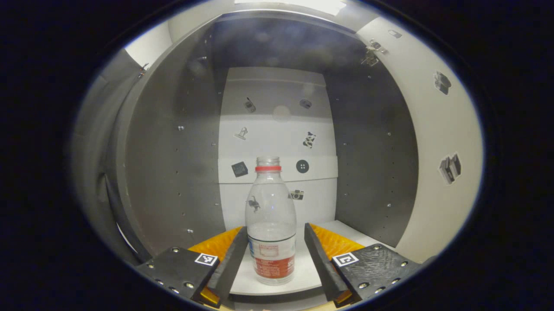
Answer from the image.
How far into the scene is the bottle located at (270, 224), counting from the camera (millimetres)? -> 136 millimetres or so.
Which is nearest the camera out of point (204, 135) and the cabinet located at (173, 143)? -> The cabinet located at (173, 143).
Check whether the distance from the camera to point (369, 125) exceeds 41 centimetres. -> no
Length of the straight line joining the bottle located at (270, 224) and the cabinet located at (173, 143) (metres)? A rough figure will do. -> approx 0.17 metres
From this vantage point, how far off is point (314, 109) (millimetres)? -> The depth is 440 millimetres.
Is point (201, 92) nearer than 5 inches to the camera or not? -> no
